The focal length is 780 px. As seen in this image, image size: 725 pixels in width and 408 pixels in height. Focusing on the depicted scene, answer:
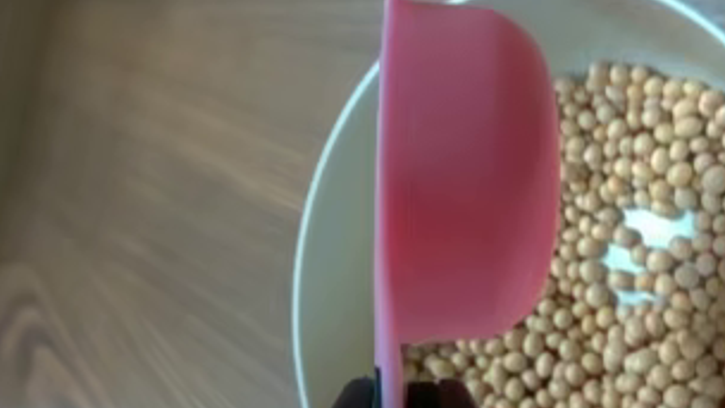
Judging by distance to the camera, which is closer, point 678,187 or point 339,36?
point 678,187

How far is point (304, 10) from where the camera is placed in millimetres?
457

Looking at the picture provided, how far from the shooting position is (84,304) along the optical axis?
65.7cm

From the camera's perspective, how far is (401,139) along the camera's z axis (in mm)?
109

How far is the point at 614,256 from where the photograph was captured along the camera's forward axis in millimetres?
229

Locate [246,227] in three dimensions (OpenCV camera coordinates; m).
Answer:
(-0.069, 0.013, 0.477)

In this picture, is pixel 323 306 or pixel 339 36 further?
pixel 339 36

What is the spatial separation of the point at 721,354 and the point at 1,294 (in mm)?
790

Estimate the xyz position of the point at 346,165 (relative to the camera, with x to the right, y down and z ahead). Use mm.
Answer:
(-5, -13, 253)

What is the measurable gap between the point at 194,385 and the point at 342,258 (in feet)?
0.918

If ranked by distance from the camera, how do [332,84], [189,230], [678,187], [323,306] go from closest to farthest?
[678,187] → [323,306] → [332,84] → [189,230]

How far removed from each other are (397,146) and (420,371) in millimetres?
162

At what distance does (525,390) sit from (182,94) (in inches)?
15.75

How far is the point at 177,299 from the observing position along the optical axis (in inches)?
21.04

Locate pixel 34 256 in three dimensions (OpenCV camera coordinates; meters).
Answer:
(-0.314, 0.049, 0.770)

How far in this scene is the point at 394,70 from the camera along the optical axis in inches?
4.42

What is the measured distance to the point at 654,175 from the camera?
0.219 metres

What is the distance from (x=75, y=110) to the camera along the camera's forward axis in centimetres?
73.6

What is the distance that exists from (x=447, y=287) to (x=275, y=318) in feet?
1.118

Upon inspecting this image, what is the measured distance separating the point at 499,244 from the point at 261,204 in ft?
1.191

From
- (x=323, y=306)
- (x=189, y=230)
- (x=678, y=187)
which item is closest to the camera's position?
(x=678, y=187)

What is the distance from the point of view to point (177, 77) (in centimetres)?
57.5
